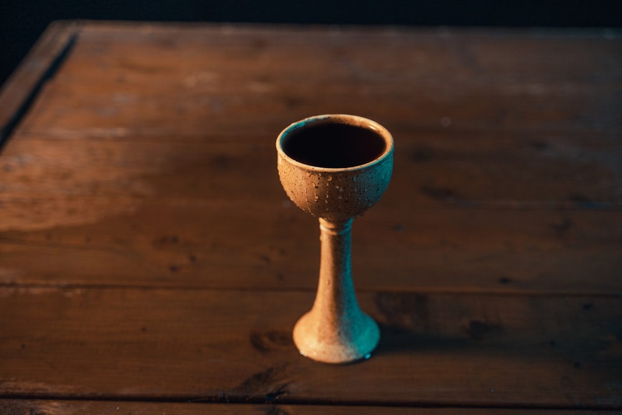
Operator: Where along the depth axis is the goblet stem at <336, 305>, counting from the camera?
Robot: 72.7 centimetres
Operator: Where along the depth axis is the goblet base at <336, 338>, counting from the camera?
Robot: 73.2 centimetres
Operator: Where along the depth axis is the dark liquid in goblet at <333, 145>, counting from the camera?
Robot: 70.1 centimetres
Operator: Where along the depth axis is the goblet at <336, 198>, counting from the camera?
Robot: 64.1 centimetres
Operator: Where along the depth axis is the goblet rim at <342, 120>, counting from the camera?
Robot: 69.5 centimetres
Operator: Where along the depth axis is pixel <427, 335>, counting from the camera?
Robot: 75.6 centimetres
